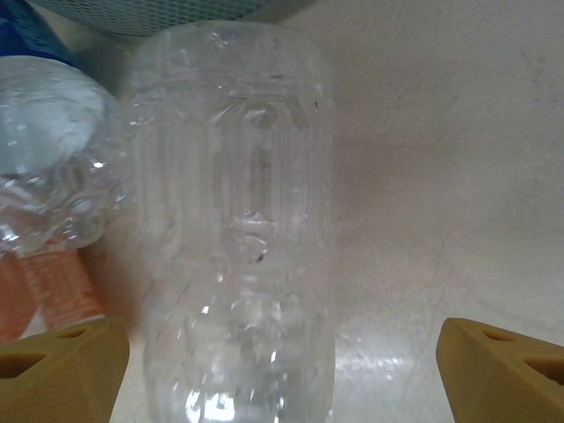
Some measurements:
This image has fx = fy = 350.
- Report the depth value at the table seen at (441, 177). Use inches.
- roughly 5.0 inches
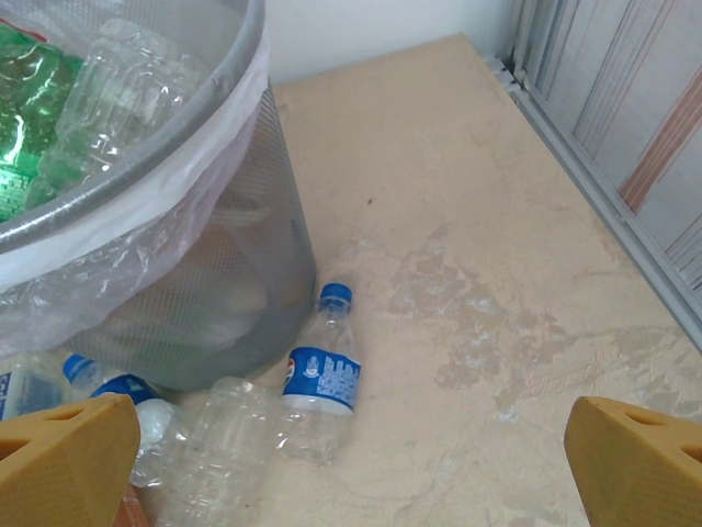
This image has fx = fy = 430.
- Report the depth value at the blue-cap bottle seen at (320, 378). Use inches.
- roughly 13.8 inches
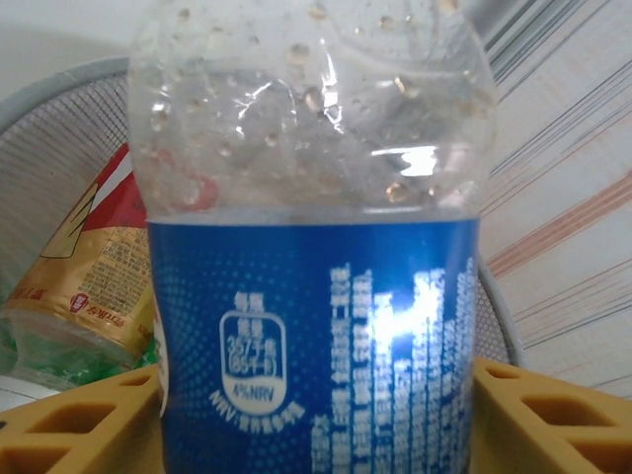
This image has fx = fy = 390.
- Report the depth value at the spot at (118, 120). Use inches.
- roughly 7.2 inches
